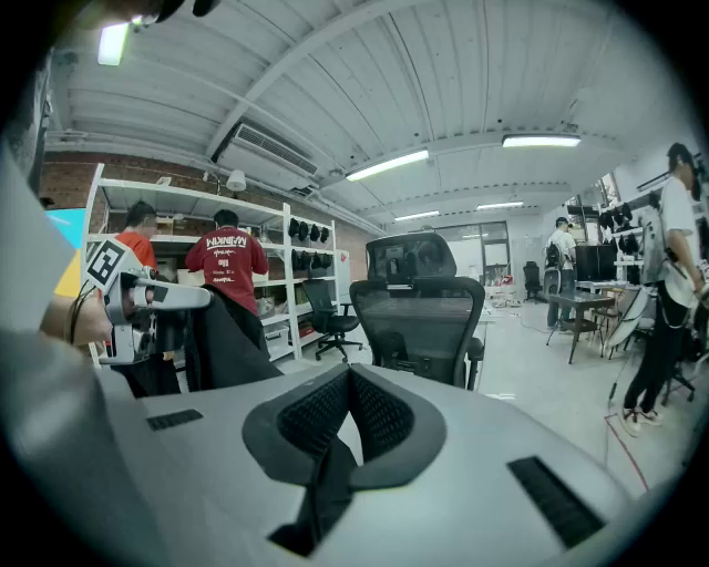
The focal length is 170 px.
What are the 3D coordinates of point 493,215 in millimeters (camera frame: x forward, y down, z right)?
(4275, -2102, 4527)

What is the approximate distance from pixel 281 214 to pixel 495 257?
6.319 metres

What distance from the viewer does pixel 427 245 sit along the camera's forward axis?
1.742ft

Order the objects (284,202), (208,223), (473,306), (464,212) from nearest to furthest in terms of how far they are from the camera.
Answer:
(473,306) → (208,223) → (284,202) → (464,212)

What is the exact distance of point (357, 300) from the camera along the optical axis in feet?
2.410

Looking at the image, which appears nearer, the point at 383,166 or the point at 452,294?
the point at 452,294

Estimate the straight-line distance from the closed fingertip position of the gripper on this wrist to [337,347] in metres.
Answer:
2.251

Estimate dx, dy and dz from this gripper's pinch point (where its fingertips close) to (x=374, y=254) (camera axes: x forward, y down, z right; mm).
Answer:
(545, -157, 93)

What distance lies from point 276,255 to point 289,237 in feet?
1.734

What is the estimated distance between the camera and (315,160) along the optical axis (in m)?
2.366

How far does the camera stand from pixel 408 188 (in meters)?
3.522

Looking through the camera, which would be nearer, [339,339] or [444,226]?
[339,339]

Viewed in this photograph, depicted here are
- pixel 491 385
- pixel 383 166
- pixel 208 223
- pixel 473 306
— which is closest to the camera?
pixel 473 306

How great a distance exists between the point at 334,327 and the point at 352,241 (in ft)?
10.976

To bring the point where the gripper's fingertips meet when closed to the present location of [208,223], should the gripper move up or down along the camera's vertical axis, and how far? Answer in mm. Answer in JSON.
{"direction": "up", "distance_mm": 782}

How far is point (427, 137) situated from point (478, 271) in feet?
15.483

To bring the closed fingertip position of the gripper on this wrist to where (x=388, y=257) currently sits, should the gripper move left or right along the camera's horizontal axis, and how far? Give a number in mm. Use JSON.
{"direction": "right", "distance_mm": 122}

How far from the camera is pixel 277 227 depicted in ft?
8.364

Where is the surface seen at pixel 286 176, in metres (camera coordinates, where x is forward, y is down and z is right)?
(2.250, -1.606, -1.029)

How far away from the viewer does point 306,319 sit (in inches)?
98.10

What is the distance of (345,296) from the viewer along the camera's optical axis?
3.050m

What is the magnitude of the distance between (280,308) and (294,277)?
2.126 ft

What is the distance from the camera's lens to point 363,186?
11.157 feet

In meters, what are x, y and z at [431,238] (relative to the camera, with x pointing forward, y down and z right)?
(0.513, -0.138, 0.258)

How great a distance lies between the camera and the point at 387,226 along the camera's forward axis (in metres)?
5.612

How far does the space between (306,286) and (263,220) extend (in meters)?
1.149
